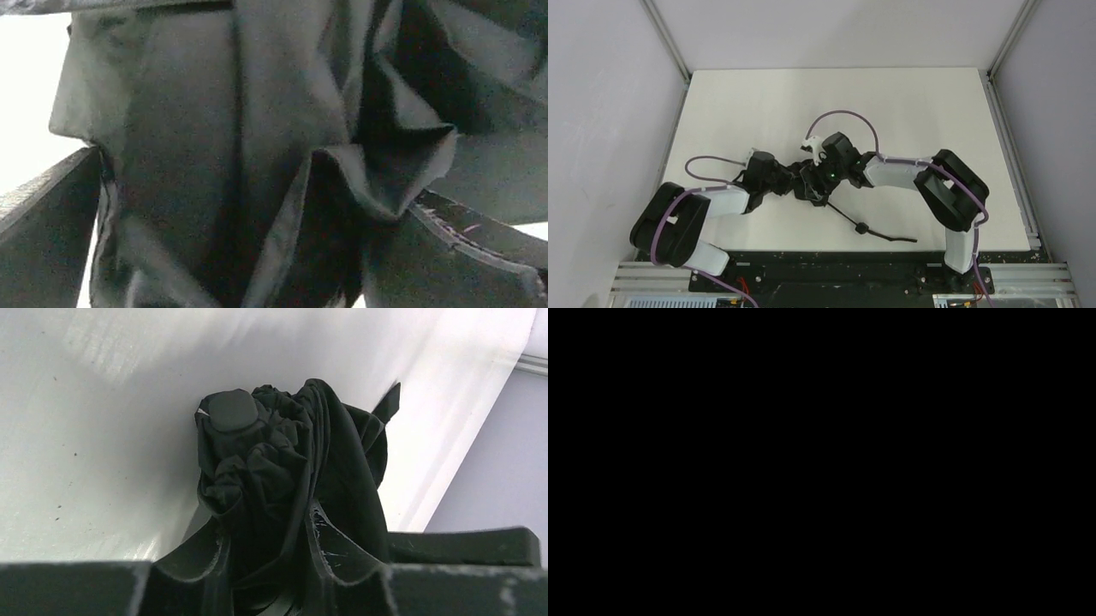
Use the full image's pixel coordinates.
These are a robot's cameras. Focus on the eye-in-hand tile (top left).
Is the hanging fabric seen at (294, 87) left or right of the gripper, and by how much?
right: 19 mm
